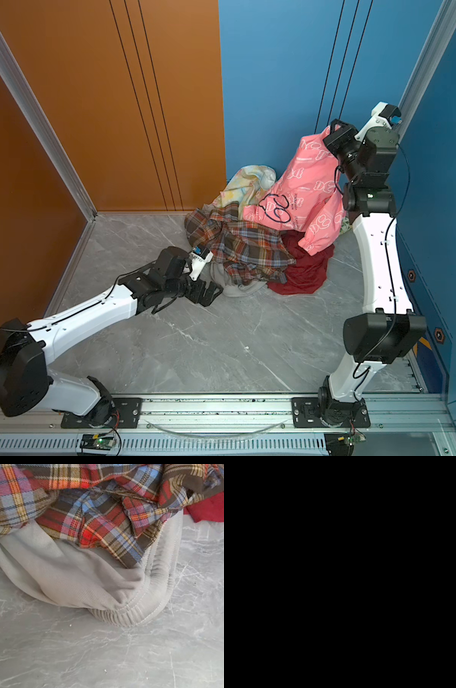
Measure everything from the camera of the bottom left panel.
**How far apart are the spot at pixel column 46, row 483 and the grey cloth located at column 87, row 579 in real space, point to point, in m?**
0.080 m or so.

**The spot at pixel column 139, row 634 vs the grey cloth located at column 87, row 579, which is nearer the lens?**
Going with the grey cloth located at column 87, row 579.

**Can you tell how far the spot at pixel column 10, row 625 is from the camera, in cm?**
Approximately 24.8 cm.

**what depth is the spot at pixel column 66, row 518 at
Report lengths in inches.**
Around 9.2 in.

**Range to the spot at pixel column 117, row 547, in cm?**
Somewhere near 23.2 cm.

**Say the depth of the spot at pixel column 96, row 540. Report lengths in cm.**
Roughly 23.1 cm.

